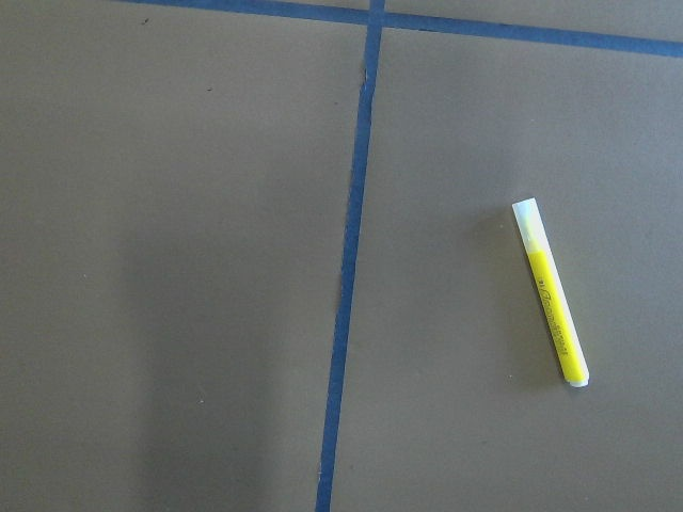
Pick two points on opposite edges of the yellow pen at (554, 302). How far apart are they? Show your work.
True size: about 13.1 cm
Edge pixels: (523, 201), (580, 386)
Size in pixels = sqrt((580 - 523)^2 + (386 - 201)^2) = 194 px
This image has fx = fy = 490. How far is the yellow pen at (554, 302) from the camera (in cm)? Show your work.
Depth = focal length * true size / size in pixels = 490 * 13.1 / 194 = 33.1 cm
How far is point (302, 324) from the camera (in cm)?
34.4
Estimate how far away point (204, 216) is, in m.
0.344
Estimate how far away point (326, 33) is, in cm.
34.0
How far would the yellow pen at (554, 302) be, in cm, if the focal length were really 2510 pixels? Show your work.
Depth = focal length * true size / size in pixels = 2510 * 13.1 / 194 = 169.5 cm
